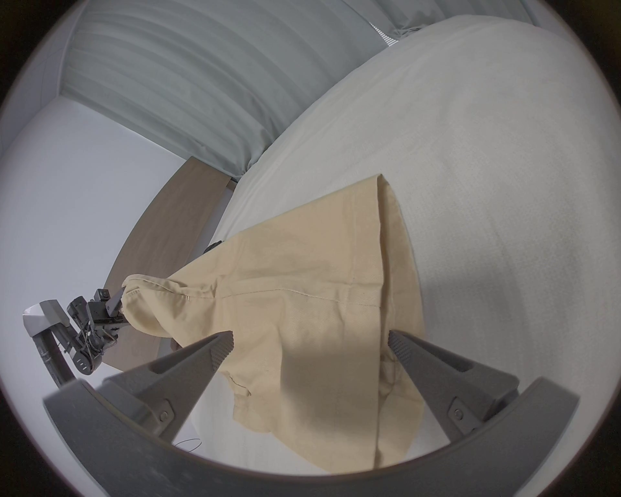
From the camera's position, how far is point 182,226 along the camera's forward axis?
90.2 centimetres

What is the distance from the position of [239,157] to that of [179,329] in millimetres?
1298

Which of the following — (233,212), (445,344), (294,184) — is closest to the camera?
(445,344)

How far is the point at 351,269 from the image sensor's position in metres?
0.11

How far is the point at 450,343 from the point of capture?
0.07m

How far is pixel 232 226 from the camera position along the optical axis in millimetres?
623

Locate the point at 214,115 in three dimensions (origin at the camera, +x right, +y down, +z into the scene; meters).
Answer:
(-0.645, -0.906, 0.852)

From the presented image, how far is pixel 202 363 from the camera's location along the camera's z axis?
60mm

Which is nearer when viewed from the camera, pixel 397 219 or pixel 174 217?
pixel 397 219

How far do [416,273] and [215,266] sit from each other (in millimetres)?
248

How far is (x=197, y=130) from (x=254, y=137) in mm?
452

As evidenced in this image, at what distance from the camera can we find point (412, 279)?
0.10 metres

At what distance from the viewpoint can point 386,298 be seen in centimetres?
9.9

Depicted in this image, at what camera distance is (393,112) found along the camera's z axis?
0.19 m

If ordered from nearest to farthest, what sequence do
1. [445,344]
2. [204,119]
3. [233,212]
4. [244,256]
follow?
[445,344] → [244,256] → [233,212] → [204,119]

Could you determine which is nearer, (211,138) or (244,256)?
(244,256)

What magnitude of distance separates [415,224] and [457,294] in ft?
0.19

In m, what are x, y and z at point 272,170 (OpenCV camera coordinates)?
(-0.132, -0.274, 0.547)

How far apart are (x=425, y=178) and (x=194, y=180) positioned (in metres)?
1.41

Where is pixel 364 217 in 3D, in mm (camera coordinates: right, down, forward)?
(39, -23, 118)

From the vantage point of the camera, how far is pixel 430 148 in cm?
11.9

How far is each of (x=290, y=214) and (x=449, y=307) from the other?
155mm

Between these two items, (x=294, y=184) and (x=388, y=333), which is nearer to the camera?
(x=388, y=333)
